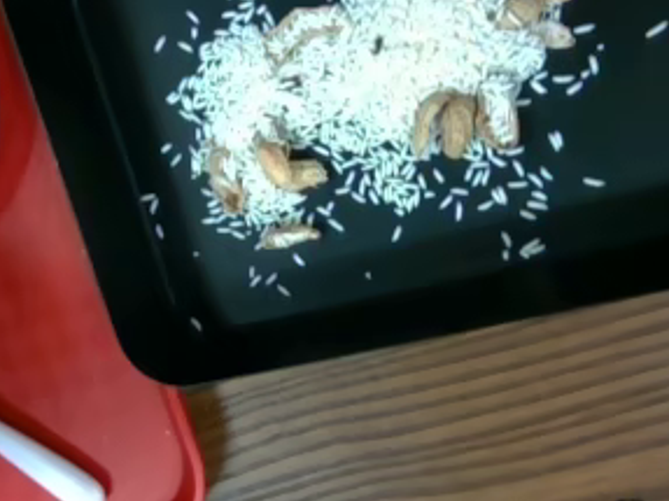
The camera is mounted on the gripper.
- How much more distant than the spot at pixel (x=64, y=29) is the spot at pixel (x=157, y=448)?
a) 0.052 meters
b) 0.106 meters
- a
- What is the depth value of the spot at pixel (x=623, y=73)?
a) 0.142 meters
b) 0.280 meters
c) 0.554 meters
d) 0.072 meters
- b
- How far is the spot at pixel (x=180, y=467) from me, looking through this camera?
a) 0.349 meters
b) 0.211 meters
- a
